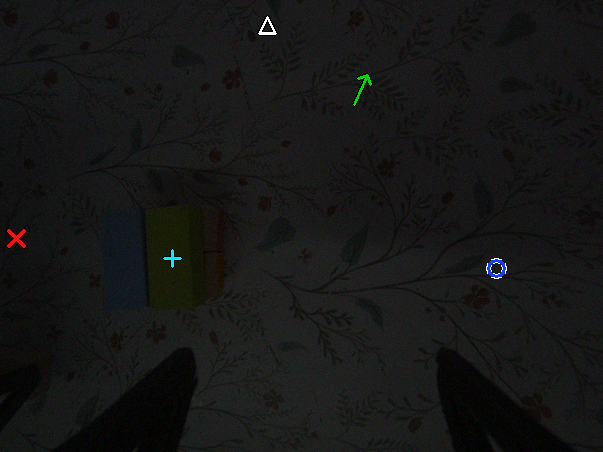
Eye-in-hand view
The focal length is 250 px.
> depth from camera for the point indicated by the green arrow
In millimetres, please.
190
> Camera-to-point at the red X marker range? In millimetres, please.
238
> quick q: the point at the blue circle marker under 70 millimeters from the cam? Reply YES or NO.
NO
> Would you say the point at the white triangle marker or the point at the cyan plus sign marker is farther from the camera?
point at the white triangle marker
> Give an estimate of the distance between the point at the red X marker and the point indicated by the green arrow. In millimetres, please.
327
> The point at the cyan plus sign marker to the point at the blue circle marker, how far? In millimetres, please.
216
